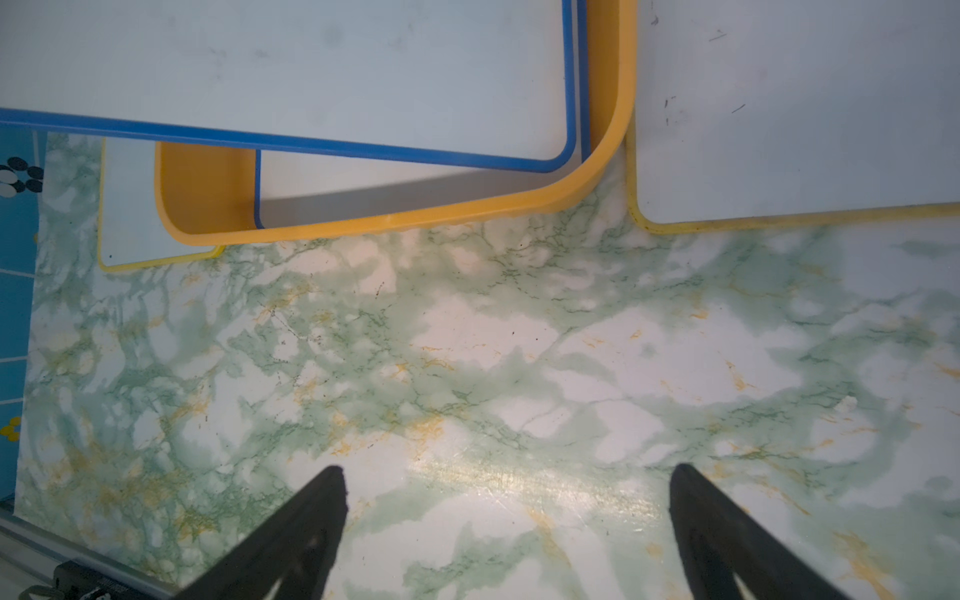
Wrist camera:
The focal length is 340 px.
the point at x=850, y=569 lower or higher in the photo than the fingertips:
lower
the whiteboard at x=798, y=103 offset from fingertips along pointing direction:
15.8 cm
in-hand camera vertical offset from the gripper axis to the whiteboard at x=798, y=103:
9.4 cm up
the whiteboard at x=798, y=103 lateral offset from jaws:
17.3 cm right
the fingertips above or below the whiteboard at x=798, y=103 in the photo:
below
